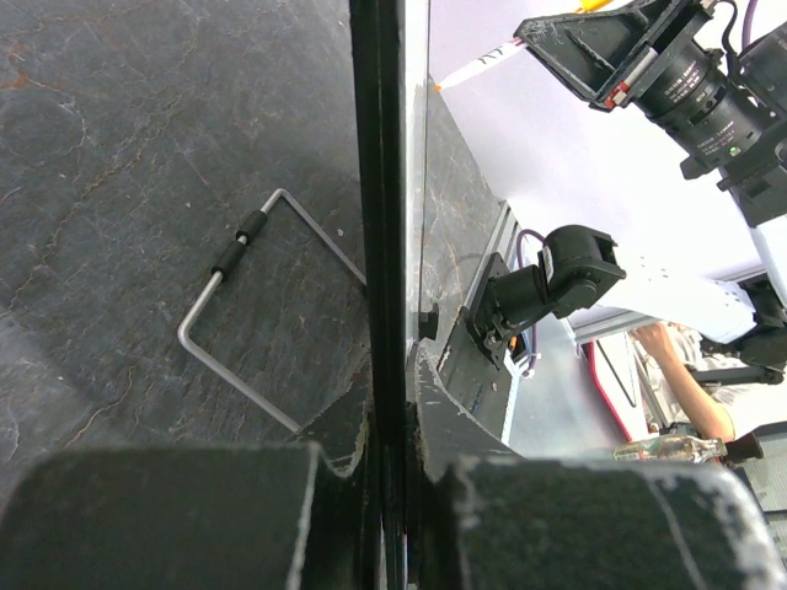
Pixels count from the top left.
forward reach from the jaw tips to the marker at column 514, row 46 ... 0.309 metres
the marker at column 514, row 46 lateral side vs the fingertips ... right
